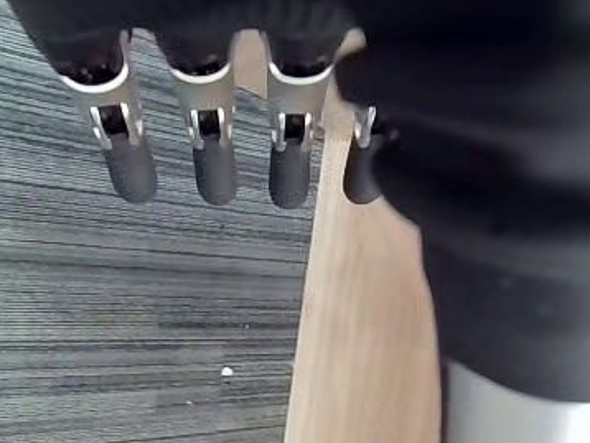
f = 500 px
I need to know which of the spot at pixel [284, 328] and the spot at pixel [155, 155] is farther from the camera.
Answer:
spot at pixel [284, 328]
Hey, which is nearer the camera, the spot at pixel [206, 249] or the spot at pixel [45, 208]?
Answer:
spot at pixel [45, 208]
how far away is the spot at pixel [239, 412] from the camera in this shot
In inches, please. A rough figure will do.
Answer:
27
Measure the straight-line distance from the spot at pixel [284, 328] to the spot at pixel [45, 208]. In inches, please. A rough figure will do.
Answer:
14
From this vantage point, how far off is the spot at pixel [74, 284]? In inches, please. A rough figure will do.
Answer:
23
camera to the spot at pixel [30, 252] distance pls
In inches, please. A rough figure will do.
Answer:
22
Determine the distance from the spot at pixel [155, 155] to the spot at pixel [206, 249]. In inches, please. A rough figure will do.
Answer:
5
